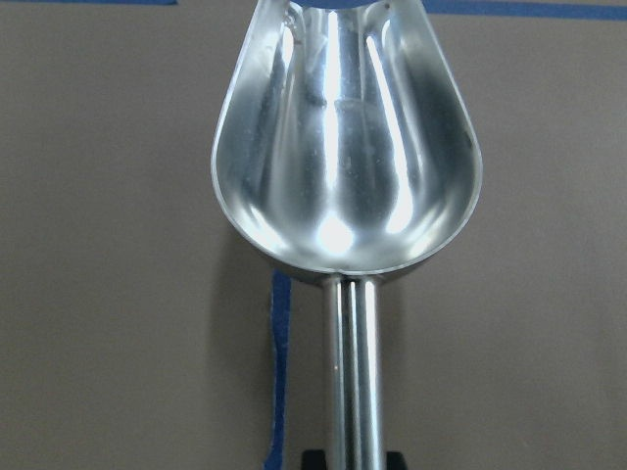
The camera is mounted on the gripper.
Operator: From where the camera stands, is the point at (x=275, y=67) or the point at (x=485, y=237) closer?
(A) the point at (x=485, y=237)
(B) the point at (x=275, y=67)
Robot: (B)
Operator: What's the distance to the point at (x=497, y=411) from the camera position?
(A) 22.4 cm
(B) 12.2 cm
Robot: (A)
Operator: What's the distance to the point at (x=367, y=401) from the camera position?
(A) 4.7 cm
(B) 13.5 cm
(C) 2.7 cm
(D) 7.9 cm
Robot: (B)
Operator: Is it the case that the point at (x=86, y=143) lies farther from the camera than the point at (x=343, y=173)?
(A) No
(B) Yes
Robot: (B)
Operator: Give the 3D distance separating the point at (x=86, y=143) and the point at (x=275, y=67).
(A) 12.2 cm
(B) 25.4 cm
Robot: (A)
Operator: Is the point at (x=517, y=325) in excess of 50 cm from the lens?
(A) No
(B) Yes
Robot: (A)
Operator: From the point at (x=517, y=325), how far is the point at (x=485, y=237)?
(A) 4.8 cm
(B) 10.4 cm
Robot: (A)
